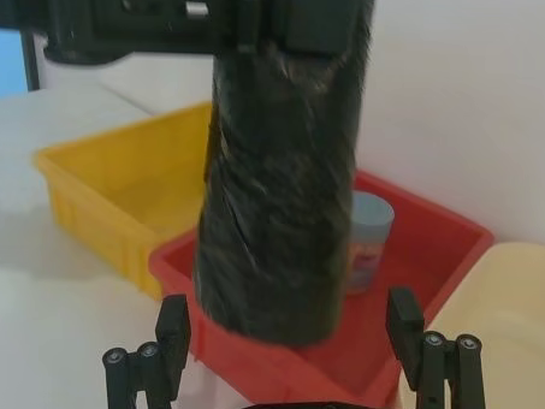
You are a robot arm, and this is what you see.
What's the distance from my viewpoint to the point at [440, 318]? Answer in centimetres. about 30.5 centimeters
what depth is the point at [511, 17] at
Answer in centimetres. about 35.9 centimeters
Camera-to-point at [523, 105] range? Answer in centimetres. about 37.6 centimeters
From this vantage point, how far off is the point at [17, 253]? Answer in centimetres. about 40.5 centimeters
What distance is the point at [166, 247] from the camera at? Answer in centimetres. about 33.2 centimeters
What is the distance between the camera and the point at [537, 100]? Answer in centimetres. about 36.8 centimeters
